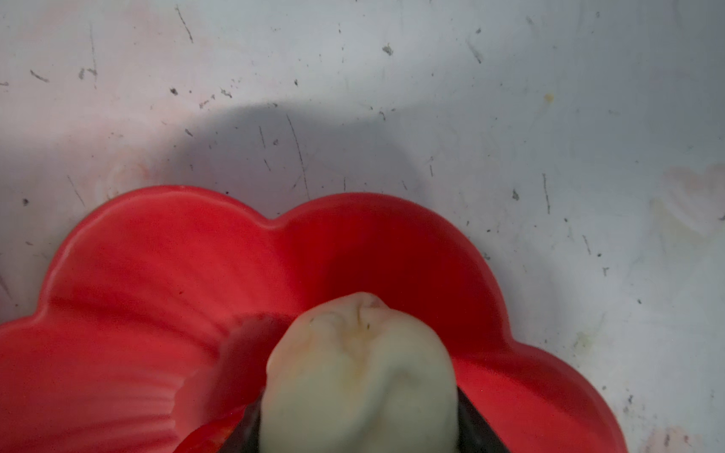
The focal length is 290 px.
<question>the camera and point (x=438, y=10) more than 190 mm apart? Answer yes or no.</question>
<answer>No.</answer>
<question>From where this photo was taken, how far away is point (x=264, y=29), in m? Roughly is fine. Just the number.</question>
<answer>0.14</answer>
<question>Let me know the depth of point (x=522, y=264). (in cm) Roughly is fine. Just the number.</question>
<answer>15</answer>
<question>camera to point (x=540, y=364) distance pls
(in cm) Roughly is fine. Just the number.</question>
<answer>9</answer>
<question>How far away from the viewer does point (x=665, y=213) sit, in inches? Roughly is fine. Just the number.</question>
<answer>6</answer>
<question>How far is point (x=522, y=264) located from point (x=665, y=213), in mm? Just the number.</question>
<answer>73</answer>
